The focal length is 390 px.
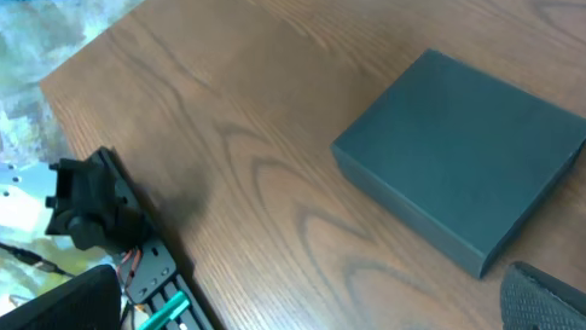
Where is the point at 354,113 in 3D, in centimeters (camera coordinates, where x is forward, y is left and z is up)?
(57.3, -9.1, 7.7)

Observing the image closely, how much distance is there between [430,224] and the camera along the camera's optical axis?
1.274 ft

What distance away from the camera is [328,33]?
0.673 metres

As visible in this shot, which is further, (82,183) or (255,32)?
(255,32)

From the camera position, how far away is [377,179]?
1.383ft

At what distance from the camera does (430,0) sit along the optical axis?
63.2cm

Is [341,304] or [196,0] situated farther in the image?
[196,0]

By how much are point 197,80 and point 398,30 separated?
0.364 meters

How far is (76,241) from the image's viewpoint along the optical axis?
455 millimetres

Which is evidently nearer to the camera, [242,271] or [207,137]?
[242,271]

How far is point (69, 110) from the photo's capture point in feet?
2.634

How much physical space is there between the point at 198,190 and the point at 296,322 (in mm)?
247

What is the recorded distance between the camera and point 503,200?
36.5cm

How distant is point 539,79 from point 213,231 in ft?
1.597

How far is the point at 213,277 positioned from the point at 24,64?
2.380 ft

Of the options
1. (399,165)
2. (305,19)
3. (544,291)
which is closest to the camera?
(544,291)

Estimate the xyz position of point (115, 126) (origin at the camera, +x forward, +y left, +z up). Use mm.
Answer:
(731, 328, 72)

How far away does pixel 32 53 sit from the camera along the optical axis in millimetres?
883

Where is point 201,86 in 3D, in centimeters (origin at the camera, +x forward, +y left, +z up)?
(70.9, 16.5, 14.2)

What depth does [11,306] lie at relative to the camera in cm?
131.8

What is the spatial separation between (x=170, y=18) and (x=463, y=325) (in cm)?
79.2

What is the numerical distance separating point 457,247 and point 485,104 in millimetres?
160

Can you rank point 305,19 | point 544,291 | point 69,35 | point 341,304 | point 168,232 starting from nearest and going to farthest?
1. point 544,291
2. point 341,304
3. point 168,232
4. point 305,19
5. point 69,35
